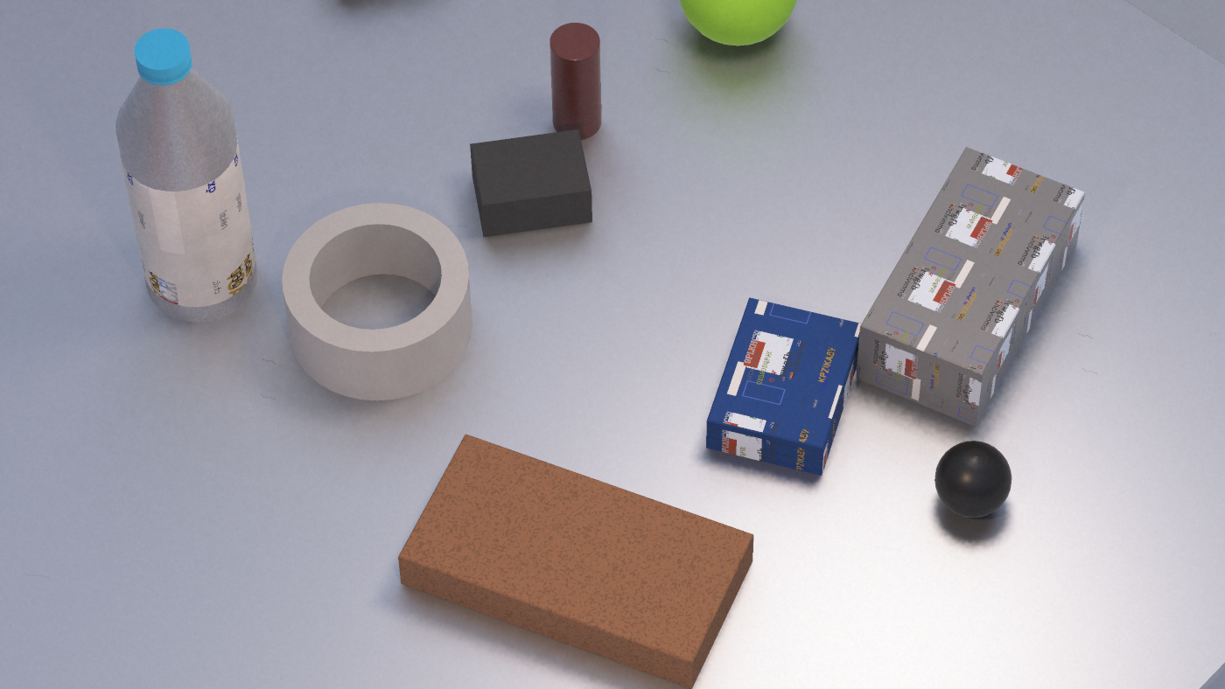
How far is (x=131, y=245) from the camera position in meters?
2.08

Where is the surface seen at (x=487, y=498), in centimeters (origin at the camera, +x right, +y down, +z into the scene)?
(-6.9, 8.6, 194.0)

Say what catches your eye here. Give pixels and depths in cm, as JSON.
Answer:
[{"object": "ball", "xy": [973, 479], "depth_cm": 193.2}]

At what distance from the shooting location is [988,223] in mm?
2021

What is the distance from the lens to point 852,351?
1998 mm

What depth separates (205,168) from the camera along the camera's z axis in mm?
1943

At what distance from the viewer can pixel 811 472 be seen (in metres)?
1.98

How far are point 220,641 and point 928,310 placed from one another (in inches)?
17.29

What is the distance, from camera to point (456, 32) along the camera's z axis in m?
2.18

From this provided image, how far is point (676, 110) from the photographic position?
7.025 ft

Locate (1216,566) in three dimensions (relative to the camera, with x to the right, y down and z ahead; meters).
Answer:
(0.335, 0.123, 1.943)

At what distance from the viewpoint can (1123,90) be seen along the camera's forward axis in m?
2.15

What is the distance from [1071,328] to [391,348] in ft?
1.30

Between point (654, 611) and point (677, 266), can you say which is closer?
point (654, 611)

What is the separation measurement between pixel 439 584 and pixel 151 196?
0.27m

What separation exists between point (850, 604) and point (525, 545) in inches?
7.17

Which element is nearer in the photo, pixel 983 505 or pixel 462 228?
pixel 983 505
